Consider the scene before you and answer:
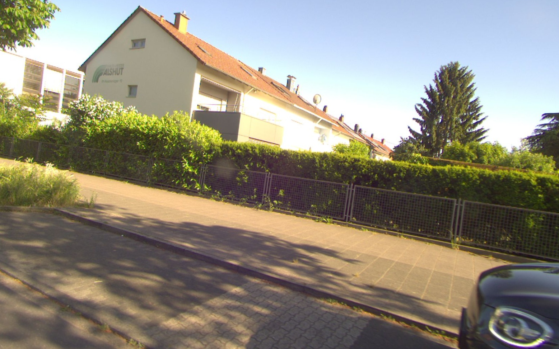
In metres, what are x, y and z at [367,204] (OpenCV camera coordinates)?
(2.29, 0.75, 9.32)

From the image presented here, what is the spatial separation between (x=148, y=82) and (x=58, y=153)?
6.57 metres

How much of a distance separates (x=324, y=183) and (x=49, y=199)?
654 cm

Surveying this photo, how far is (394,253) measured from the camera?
692 centimetres

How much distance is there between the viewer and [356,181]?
30.9ft

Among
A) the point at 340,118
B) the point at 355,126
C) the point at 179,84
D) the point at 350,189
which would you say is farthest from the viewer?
the point at 355,126

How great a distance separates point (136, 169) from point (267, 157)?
5616mm

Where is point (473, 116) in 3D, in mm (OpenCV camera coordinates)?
(23681, -6870, 44208)

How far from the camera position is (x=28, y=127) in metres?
18.1

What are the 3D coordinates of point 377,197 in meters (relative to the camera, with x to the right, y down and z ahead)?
(2.52, 0.56, 9.21)

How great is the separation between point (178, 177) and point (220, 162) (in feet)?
5.99

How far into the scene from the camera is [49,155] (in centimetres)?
1606

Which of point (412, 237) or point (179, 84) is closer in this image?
point (412, 237)

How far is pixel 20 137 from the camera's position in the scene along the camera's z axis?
17.3m

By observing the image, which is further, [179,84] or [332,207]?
[179,84]

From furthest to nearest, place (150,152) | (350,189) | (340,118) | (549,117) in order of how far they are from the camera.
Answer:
(340,118) > (549,117) > (150,152) > (350,189)

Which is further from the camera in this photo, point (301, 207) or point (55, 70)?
point (55, 70)

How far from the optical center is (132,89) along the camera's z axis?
21.0 meters

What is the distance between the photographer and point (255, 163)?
1092 cm

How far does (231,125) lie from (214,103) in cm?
491

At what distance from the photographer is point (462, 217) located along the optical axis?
8506 millimetres

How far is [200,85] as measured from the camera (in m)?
19.7

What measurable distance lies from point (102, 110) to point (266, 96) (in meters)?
11.5
